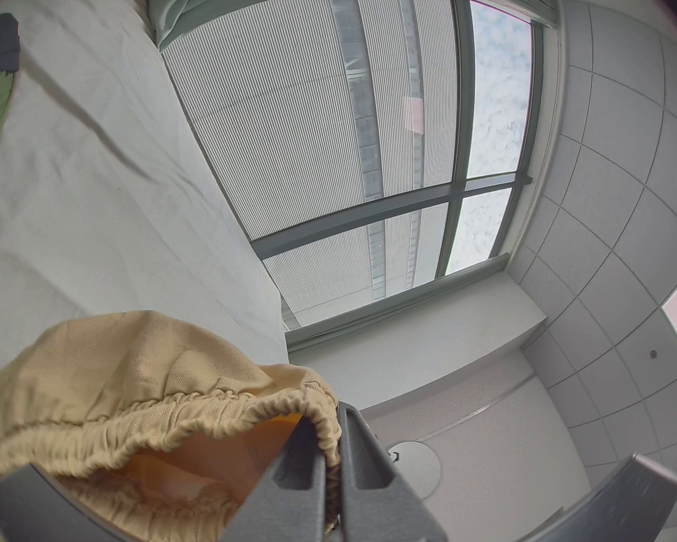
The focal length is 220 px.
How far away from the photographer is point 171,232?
1.579ft

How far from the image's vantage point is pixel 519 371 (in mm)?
2147

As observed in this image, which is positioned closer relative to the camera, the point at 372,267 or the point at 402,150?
the point at 402,150

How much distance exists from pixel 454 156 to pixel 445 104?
420 mm

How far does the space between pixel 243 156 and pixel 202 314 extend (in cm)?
91.4

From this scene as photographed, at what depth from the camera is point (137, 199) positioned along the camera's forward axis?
365mm

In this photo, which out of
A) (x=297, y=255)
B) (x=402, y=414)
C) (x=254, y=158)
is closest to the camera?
(x=254, y=158)

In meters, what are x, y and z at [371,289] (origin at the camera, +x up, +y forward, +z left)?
(-0.169, 2.036, -0.307)

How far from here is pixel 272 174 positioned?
1.170 m

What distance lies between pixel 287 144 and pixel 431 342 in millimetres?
1961

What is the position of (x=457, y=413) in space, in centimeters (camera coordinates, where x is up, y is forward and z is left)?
(-156.2, 197.6, -137.5)

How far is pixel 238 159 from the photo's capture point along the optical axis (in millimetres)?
1040

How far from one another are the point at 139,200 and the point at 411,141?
1468 mm

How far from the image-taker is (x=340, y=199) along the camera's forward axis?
1448 millimetres

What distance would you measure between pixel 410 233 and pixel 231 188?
1351mm

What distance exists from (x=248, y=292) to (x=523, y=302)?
9.173 feet

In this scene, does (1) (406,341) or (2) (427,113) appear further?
(1) (406,341)

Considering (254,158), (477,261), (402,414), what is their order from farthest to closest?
(477,261), (402,414), (254,158)

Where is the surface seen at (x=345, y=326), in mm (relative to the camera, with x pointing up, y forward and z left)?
(-524, 2028, -72)

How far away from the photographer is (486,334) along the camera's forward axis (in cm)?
188.5

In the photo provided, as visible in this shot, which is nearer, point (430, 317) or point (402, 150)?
point (402, 150)

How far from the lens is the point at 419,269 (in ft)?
6.850

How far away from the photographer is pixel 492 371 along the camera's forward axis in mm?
2207
